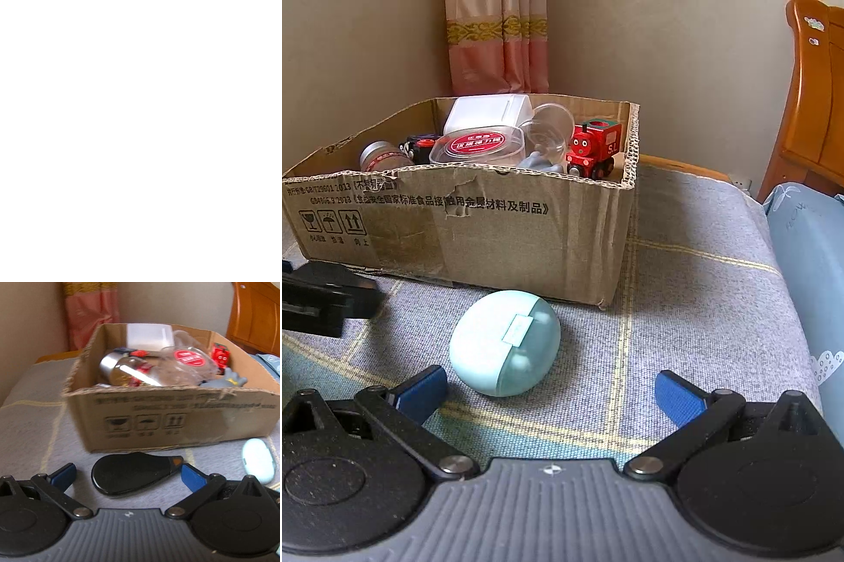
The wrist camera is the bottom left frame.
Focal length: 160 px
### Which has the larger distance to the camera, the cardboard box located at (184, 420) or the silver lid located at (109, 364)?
Between the cardboard box located at (184, 420) and the silver lid located at (109, 364), the greater distance from the camera belongs to the silver lid.

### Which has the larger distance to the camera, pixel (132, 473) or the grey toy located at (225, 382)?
Between pixel (132, 473) and the grey toy located at (225, 382), the greater distance from the camera belongs to the grey toy located at (225, 382).

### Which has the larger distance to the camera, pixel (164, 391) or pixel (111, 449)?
Between pixel (164, 391) and pixel (111, 449), the greater distance from the camera belongs to pixel (111, 449).

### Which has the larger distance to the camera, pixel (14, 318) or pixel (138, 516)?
Between pixel (14, 318) and pixel (138, 516), the greater distance from the camera belongs to pixel (14, 318).

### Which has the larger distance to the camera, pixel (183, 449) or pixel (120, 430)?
Between pixel (183, 449) and pixel (120, 430), the greater distance from the camera belongs to pixel (183, 449).

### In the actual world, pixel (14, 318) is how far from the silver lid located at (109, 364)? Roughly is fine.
Straight-line distance, pixel (14, 318) to the silver lid located at (109, 364): 348 millimeters.

